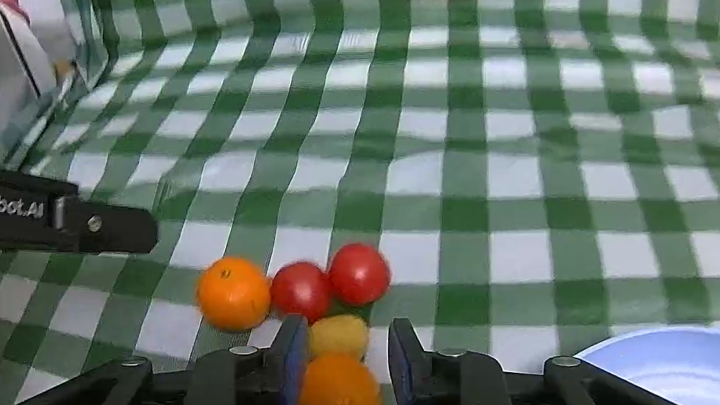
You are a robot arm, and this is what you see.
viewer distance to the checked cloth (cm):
42.1
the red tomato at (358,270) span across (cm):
3.0
